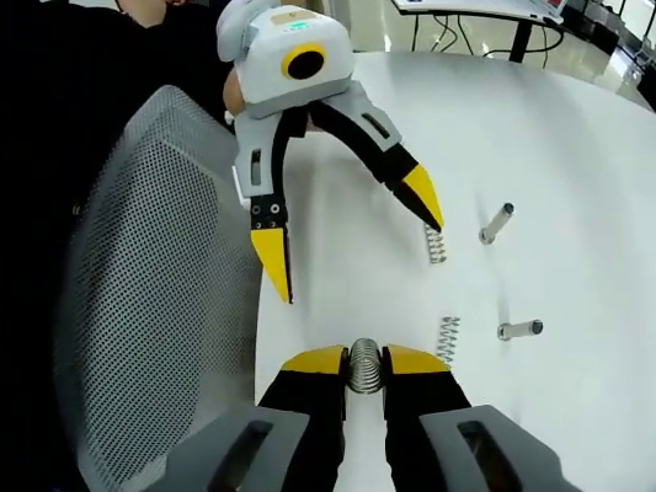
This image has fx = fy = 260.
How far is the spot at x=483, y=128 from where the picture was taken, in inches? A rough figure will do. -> 11 in
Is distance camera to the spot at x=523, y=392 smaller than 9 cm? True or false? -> false
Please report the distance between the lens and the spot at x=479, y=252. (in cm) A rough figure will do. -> 22 cm
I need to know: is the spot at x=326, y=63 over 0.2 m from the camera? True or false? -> false
